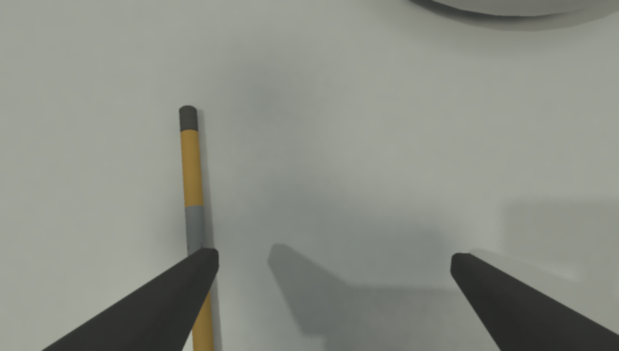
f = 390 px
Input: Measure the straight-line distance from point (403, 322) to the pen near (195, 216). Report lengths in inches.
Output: 4
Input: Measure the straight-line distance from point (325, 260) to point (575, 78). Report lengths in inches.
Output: 6
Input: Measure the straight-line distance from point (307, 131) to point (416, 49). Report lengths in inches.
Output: 3
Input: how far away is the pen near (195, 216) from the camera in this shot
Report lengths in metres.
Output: 0.18
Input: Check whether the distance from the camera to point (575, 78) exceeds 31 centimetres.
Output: nope
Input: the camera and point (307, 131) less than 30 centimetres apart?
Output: yep
